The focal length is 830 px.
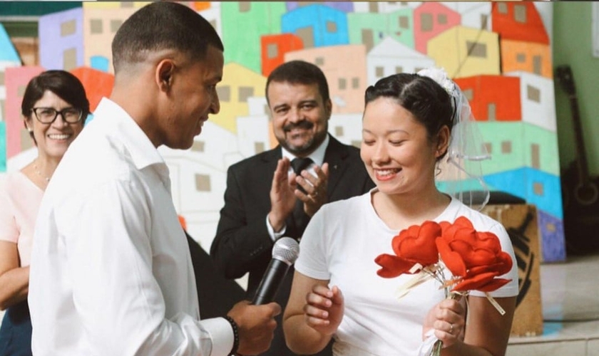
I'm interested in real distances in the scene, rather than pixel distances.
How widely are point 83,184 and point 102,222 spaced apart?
3.2 inches

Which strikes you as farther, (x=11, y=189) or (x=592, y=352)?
(x=592, y=352)

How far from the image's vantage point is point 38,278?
152cm

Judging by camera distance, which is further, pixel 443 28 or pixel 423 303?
pixel 443 28

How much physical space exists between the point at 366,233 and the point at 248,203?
0.99 m

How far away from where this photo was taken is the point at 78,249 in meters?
1.41

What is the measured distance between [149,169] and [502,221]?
9.56 ft

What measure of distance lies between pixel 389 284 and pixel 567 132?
16.3 ft

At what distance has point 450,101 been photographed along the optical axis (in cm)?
214

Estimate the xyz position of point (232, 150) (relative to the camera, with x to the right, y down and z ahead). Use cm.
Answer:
(-45, -18, 556)

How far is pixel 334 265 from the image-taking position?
6.93ft

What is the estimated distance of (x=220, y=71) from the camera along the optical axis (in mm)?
1642

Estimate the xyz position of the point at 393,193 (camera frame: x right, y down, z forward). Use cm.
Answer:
(24, 4, 209)

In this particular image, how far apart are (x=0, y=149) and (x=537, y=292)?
3.36m

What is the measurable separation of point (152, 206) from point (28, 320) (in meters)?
1.24

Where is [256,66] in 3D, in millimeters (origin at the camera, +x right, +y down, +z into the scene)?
(-295, -762, 5652)

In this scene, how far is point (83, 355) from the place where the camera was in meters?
1.48

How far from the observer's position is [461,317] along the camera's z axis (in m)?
1.70

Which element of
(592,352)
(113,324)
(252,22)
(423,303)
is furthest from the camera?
(252,22)

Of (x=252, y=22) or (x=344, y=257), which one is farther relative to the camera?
(x=252, y=22)

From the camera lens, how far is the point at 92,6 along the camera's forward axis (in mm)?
5473

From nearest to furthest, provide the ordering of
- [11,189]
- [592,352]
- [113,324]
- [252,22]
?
1. [113,324]
2. [11,189]
3. [592,352]
4. [252,22]

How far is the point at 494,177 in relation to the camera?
6129mm
